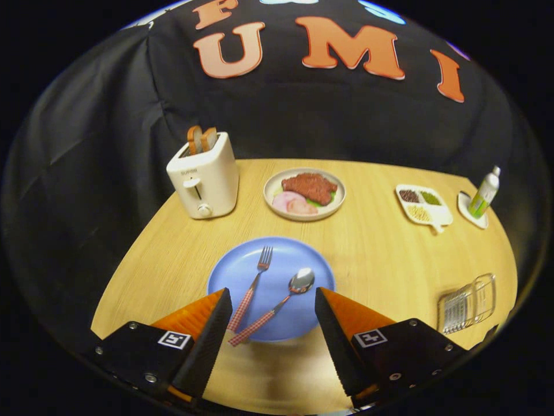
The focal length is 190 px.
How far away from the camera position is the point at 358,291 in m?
0.264

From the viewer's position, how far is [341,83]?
45.1 centimetres

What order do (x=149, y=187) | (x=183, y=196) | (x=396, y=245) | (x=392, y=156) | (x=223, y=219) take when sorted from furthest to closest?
1. (x=149, y=187)
2. (x=392, y=156)
3. (x=223, y=219)
4. (x=183, y=196)
5. (x=396, y=245)

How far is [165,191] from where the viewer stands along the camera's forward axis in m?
0.797

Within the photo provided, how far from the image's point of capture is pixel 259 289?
0.279 metres

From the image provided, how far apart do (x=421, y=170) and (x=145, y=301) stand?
934mm

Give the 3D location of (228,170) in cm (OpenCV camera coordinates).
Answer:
(-11.3, -10.3, 43.0)

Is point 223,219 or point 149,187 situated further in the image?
point 149,187

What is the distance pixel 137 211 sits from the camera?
2.285 feet

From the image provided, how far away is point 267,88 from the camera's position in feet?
1.739

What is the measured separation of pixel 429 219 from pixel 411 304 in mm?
238

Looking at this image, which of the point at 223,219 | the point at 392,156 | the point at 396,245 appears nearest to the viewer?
the point at 396,245

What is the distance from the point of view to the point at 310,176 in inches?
19.41

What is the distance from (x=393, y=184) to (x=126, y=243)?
1.090m

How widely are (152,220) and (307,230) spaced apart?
418 millimetres

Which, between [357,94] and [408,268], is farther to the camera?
[357,94]

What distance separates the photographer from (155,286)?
0.288m

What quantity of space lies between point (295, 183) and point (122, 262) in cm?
50.6

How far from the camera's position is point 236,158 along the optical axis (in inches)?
30.90

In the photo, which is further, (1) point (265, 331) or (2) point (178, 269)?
(2) point (178, 269)

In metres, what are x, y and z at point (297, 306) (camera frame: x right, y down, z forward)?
(0.032, 0.169, 0.248)

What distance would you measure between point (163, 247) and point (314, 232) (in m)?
0.341

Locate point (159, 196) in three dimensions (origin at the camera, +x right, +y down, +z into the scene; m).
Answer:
(-0.551, -0.067, 0.768)
